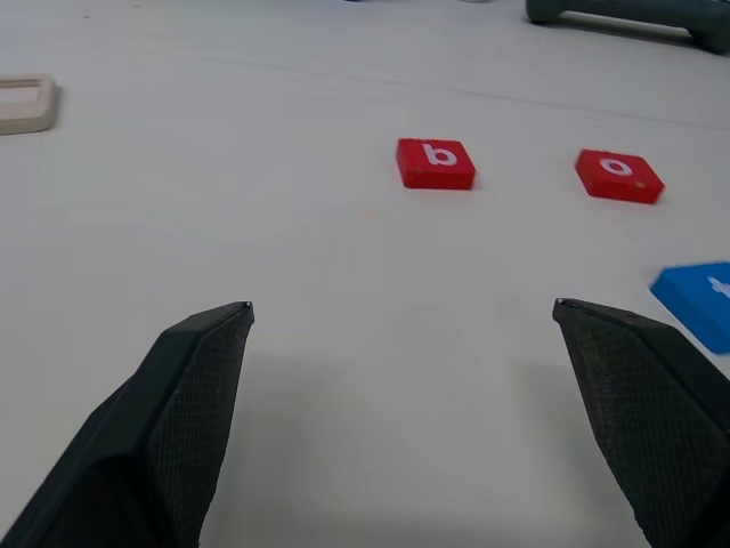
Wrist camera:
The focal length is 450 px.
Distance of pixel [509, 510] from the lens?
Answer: 97mm.
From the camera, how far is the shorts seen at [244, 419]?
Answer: Not in frame.
